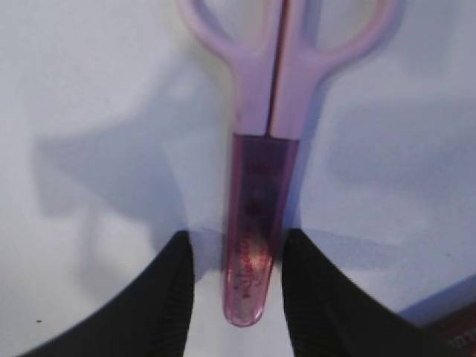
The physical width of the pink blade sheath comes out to 16 mm.
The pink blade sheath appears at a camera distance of 102 mm.
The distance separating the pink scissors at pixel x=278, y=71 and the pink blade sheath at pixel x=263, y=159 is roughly 25 mm.
